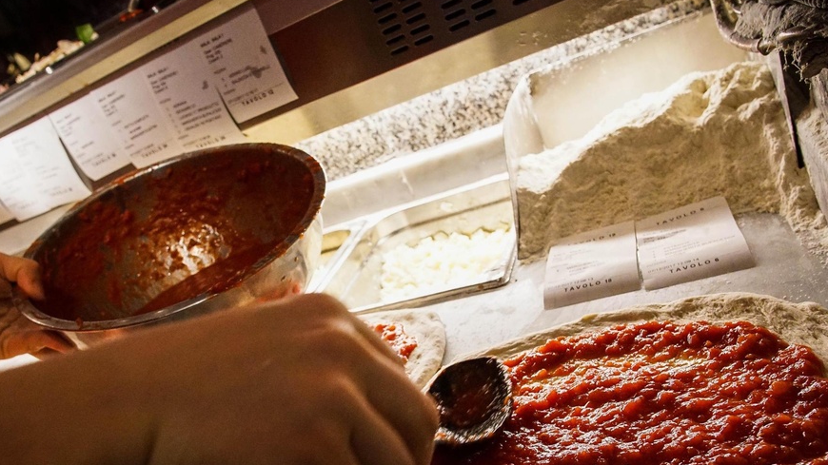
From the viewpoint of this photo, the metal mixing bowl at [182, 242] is 54.6cm away.
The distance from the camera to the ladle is 45.6cm.
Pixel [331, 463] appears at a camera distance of 24.6cm.
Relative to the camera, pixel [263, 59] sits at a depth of 61.4cm.
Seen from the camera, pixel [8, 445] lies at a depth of 23.3cm.
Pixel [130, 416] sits 24.3cm from the camera.
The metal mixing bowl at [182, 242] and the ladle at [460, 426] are 26.0cm apart.
